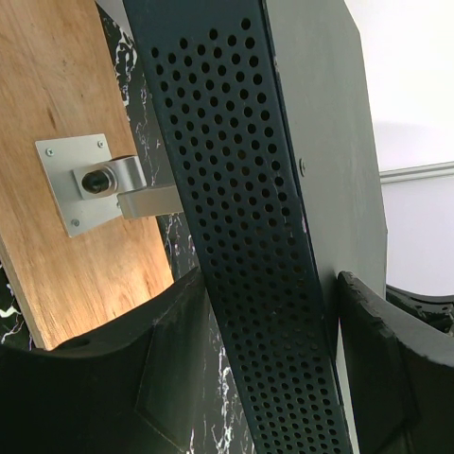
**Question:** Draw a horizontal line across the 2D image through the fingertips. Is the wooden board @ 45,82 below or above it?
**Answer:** above

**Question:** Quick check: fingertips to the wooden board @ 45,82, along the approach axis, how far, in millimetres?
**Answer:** 275 millimetres

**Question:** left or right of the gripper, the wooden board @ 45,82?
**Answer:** left

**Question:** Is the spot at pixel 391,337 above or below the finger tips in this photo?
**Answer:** below

